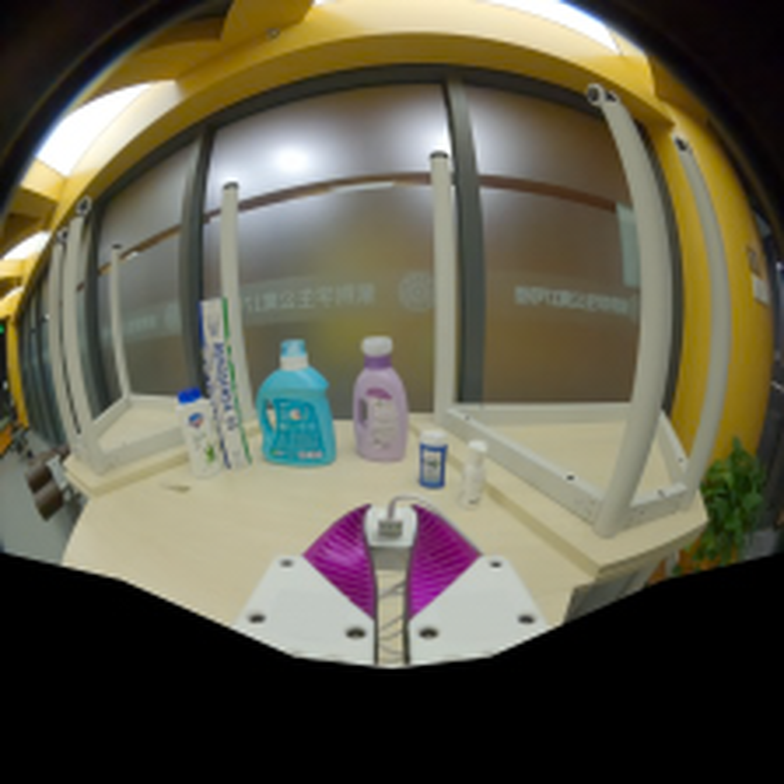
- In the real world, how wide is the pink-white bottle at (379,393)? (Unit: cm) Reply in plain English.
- The physical width of the pink-white bottle at (379,393) comes out to 10.7 centimetres.
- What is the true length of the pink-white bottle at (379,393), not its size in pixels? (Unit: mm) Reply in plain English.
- The span of the pink-white bottle at (379,393) along its longest direction is 270 millimetres.
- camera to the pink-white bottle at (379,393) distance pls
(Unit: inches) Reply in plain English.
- From the viewpoint of this photo, the pink-white bottle at (379,393) is 25.2 inches away.
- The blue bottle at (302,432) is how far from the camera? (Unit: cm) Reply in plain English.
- The blue bottle at (302,432) has a depth from the camera of 64.5 centimetres.
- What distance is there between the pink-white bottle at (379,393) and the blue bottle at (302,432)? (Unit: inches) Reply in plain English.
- Between the pink-white bottle at (379,393) and the blue bottle at (302,432), the distance is 7.4 inches.
